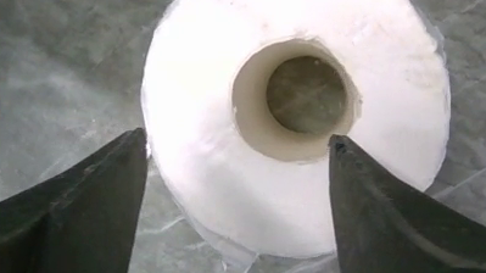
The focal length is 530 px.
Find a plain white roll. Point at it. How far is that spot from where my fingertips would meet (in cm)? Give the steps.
Where the fingertips would meet: at (233, 144), depth ≈ 14.9 cm
Plain white roll: at (292, 1), depth ≈ 17.4 cm
Ahead = object depth − fingertip depth = 17.4 − 14.9 = 2.5 cm
Right of the fingertips ≈ 1.8 cm
Down from the fingertips ≈ -4.4 cm
Distance = √(ahead² + right² + down²) = √(2.5² + 1.8² + (-4.4)²) = 5.4 cm
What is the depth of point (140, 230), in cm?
28.7
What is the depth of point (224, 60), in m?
0.18
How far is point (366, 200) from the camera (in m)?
0.10
